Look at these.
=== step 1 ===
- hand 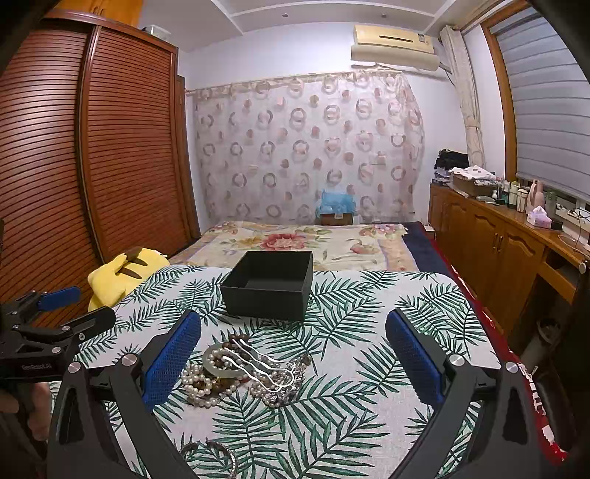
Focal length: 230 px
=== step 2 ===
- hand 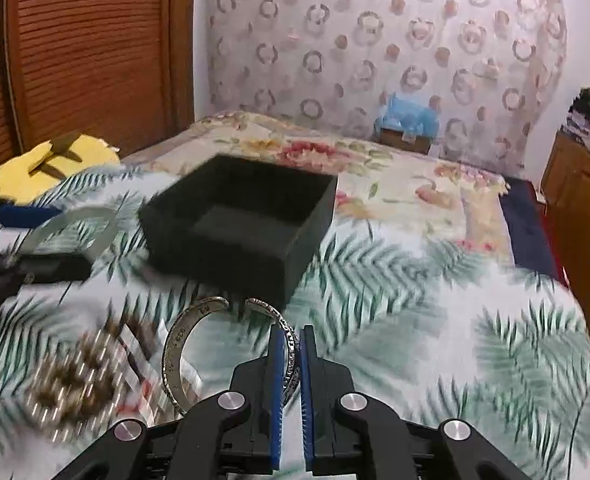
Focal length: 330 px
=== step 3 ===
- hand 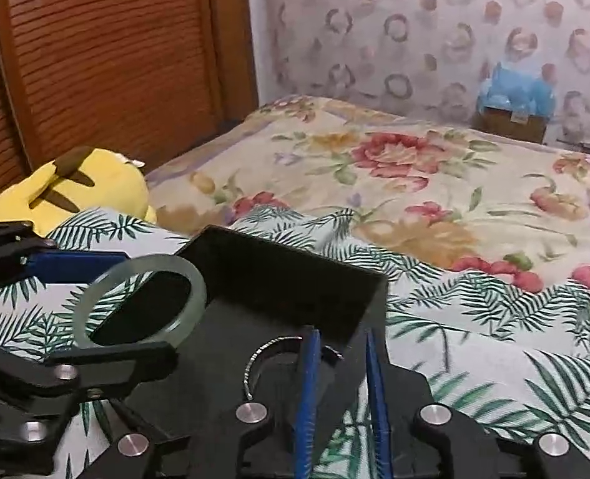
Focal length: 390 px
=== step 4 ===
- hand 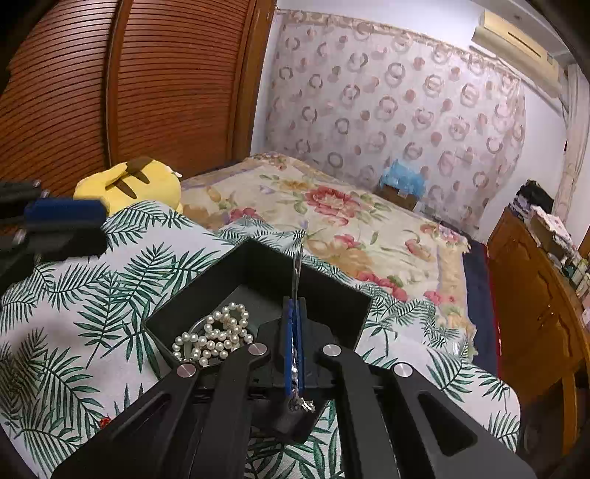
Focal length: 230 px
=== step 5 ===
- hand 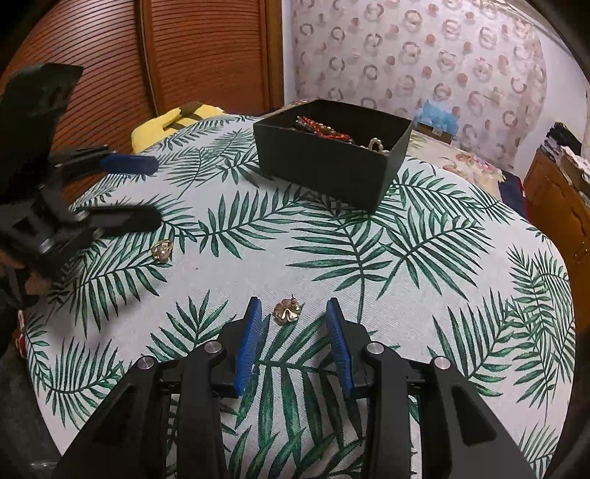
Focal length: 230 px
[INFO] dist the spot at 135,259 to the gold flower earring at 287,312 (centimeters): 14.0
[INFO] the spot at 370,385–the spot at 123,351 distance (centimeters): 15.1
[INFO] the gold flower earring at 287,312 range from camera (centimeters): 12.9
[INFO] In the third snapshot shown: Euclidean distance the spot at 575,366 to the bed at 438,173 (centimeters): 84.2
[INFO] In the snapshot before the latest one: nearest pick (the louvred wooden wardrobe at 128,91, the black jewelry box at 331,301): black jewelry box
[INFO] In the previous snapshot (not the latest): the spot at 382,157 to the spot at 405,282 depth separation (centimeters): 101.0
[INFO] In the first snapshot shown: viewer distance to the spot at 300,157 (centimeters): 206.0
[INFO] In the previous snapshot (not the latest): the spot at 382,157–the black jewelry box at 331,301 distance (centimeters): 186.4
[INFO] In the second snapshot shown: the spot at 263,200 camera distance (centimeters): 33.3
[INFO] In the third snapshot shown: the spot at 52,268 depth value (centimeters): 17.2
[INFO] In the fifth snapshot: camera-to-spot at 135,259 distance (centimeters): 16.2
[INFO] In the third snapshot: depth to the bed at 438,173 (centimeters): 95.5
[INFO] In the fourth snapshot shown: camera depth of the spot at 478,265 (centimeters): 85.2
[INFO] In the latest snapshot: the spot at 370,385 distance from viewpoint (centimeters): 6.3
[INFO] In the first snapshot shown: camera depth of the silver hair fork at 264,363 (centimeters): 24.4
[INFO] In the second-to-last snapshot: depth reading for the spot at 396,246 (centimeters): 87.4
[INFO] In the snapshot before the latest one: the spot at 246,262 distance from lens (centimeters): 21.7
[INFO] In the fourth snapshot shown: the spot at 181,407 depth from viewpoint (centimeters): 4.8
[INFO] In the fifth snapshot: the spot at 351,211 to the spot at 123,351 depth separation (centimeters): 7.7
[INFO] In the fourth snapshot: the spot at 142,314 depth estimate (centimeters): 18.4
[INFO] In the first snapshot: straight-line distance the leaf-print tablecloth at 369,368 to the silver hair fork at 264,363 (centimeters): 12.7
